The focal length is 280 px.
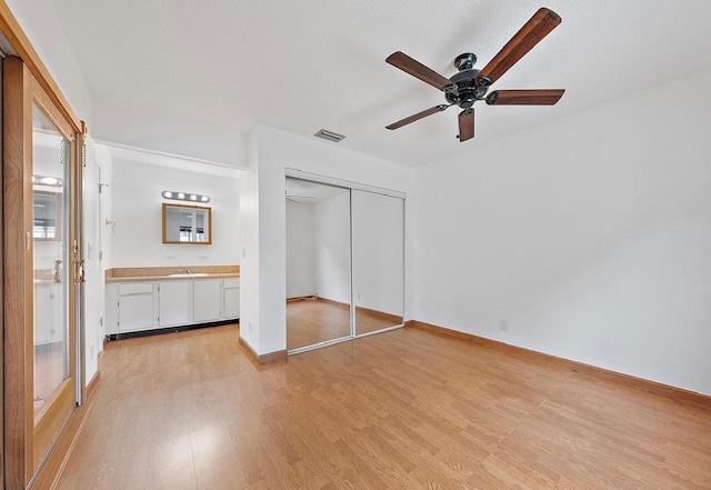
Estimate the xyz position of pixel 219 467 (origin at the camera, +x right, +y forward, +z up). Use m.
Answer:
(-0.78, 1.59, -1.28)

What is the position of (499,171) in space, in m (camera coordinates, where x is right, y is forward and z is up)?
(1.86, 3.57, 0.95)

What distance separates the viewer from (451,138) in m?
3.50

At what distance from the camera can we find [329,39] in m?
1.90

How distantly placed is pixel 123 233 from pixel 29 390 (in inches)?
143

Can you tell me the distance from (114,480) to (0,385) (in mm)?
740

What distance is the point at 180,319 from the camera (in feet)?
13.6

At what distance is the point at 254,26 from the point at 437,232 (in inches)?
135

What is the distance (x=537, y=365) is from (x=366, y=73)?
3.43 meters

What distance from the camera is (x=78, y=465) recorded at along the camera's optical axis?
1.59 meters

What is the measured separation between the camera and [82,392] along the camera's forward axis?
7.06 ft

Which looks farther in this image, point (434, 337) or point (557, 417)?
point (434, 337)

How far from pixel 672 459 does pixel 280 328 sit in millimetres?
3166

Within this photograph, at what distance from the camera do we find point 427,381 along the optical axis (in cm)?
265

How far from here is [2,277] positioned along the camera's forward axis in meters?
1.27

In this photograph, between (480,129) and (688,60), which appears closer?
(688,60)

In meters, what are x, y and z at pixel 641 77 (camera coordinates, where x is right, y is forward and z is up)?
(2.39, 2.31, 1.40)

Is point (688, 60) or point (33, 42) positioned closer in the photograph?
point (33, 42)

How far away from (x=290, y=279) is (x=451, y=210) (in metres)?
2.53

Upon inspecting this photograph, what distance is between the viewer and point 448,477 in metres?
1.52

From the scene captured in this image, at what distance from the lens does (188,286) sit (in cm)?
422

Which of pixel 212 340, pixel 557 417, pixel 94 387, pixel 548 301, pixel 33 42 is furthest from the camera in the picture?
pixel 212 340

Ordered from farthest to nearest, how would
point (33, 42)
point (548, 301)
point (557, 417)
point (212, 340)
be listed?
point (212, 340), point (548, 301), point (557, 417), point (33, 42)
